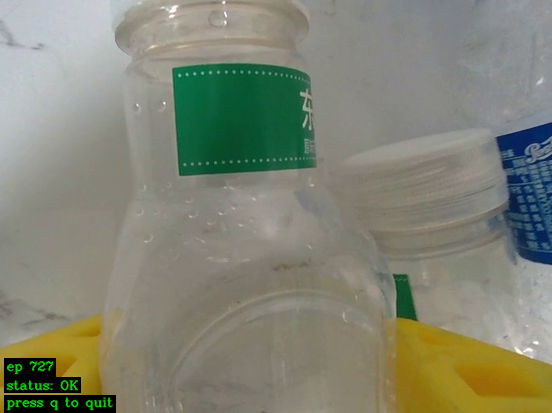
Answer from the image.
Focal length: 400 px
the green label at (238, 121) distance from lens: 7 cm
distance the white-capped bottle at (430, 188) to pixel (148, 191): 6 cm
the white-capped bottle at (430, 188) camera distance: 9 cm
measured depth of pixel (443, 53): 14 cm
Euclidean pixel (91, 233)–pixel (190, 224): 5 cm
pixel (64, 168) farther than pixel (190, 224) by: 3 cm
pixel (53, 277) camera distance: 11 cm
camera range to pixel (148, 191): 8 cm
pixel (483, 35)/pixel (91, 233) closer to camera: Pixel (91, 233)
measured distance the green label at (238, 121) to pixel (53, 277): 7 cm
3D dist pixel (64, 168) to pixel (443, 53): 13 cm
